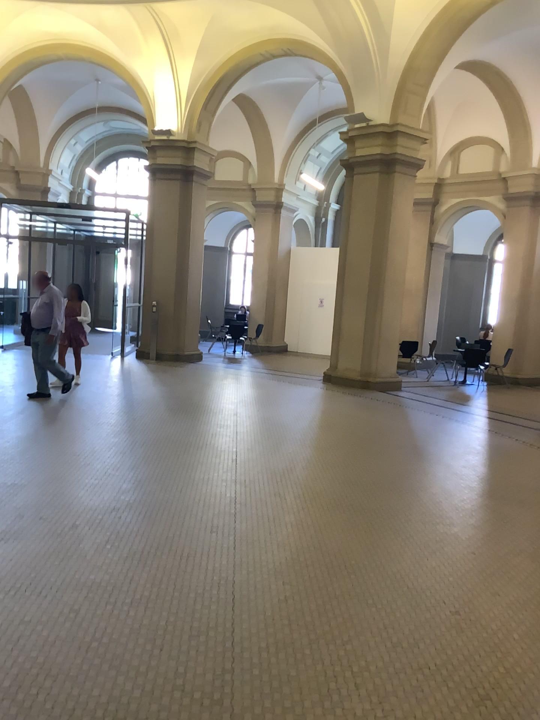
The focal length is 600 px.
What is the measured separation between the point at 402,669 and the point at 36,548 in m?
2.17

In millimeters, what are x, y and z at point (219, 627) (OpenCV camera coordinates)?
(-235, 1305, 2838)

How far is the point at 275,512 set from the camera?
4359 mm

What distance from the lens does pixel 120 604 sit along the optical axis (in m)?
2.97

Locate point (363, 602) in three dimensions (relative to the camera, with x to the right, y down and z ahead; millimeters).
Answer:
(495, 1317, 3154)

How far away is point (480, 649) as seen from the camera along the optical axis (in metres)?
2.81

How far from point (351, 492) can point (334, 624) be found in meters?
2.00

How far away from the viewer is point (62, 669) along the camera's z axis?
245 centimetres

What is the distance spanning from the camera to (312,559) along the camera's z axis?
11.9 feet

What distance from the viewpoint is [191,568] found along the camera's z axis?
11.2ft

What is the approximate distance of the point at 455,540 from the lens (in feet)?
13.4

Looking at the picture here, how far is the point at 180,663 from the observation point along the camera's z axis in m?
2.54

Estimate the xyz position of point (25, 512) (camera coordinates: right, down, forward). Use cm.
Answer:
(-165, 108, 405)

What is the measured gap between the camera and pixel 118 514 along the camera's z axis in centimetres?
413
